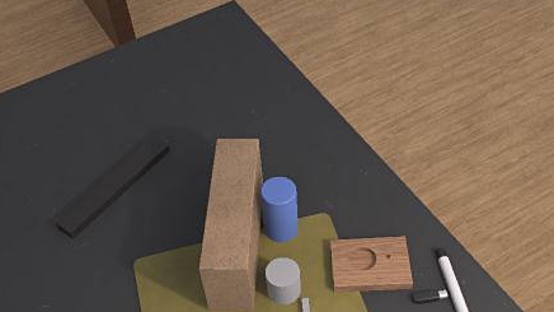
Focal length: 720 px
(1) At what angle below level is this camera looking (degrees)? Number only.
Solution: 49
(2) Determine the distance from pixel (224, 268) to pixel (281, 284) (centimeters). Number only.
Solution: 9
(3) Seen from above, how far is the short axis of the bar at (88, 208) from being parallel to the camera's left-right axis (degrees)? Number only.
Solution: 41
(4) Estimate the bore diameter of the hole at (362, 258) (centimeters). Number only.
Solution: 4
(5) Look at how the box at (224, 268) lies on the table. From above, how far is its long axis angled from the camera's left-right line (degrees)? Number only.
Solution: 87
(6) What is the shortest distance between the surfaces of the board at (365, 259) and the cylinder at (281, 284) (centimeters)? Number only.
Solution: 4
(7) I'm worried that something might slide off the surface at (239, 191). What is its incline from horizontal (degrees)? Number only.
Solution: 0
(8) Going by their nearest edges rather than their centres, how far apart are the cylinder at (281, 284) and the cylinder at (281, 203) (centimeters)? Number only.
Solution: 5
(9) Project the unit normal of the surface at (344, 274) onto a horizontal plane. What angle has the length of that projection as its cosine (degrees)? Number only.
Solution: 90
